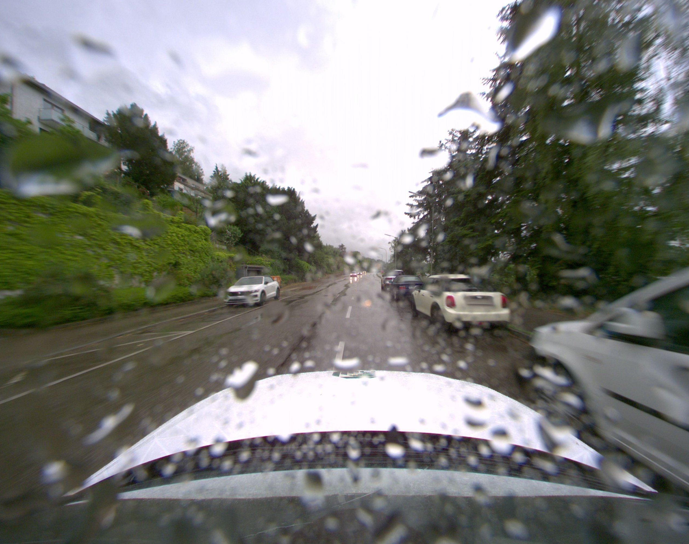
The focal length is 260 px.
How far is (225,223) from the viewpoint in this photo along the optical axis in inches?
1336

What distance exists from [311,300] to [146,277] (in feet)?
26.8

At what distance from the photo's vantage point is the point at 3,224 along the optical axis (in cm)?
813

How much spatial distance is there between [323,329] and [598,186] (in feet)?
28.6

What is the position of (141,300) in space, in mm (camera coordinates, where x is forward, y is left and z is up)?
(10658, 8027, -1125)

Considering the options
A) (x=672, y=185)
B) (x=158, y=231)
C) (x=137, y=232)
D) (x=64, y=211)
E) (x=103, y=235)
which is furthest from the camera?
(x=158, y=231)

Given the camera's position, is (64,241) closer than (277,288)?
Yes

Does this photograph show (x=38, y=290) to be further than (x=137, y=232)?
No

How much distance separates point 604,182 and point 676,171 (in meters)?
1.09

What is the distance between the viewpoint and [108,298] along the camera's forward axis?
900 cm

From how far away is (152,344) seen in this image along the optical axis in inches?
239

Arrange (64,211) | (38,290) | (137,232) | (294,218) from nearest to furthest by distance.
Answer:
(38,290) < (64,211) < (137,232) < (294,218)

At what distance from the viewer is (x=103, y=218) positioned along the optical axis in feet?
36.5

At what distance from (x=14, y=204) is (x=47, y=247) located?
1.48 m

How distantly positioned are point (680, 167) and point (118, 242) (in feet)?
59.4

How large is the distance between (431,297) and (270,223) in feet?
103

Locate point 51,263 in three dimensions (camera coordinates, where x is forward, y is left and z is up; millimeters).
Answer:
(9244, 10002, 296)

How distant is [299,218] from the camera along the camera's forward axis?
125 feet

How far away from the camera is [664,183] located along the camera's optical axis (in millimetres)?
5592

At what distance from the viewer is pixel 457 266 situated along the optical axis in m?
18.1

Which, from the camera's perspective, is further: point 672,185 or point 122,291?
point 122,291

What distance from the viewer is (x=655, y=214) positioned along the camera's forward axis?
5.30 metres

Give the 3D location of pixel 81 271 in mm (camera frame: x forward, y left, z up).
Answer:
(8743, 8492, 7)
